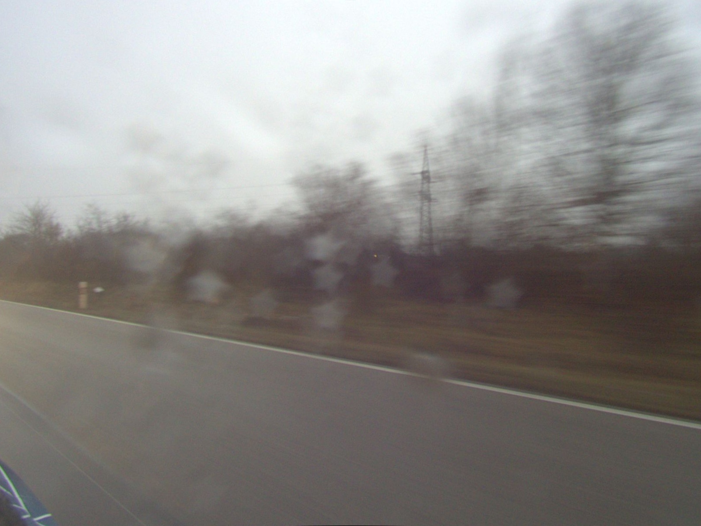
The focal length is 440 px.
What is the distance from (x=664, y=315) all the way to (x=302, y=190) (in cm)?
1388

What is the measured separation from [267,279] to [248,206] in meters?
4.39

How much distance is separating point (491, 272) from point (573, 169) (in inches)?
147

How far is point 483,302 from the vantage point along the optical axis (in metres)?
9.71

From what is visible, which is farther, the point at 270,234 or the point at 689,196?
the point at 270,234

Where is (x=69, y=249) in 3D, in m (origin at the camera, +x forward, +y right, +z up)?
(29.16, -18.68, 0.89)

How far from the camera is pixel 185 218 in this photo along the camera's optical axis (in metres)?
22.8

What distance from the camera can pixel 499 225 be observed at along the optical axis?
10.2 m

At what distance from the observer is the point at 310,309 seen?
1253cm

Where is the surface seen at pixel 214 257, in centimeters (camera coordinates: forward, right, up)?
(1779, -553, 24)

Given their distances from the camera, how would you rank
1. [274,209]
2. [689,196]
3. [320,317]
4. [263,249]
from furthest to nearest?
[274,209] → [263,249] → [320,317] → [689,196]

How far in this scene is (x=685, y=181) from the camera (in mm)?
8427

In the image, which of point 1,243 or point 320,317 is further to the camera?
point 1,243

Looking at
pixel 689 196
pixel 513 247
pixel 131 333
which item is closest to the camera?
pixel 689 196

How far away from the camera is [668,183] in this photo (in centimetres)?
800

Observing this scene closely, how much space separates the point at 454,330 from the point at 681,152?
6233 millimetres

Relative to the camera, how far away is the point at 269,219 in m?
17.1

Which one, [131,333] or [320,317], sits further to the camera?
[320,317]

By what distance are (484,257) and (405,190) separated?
3711mm

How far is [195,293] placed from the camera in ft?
57.8

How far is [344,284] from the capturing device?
520 inches

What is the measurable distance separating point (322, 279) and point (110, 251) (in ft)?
56.6

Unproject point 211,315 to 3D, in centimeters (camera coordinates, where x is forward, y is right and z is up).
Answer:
(1473, -465, -172)
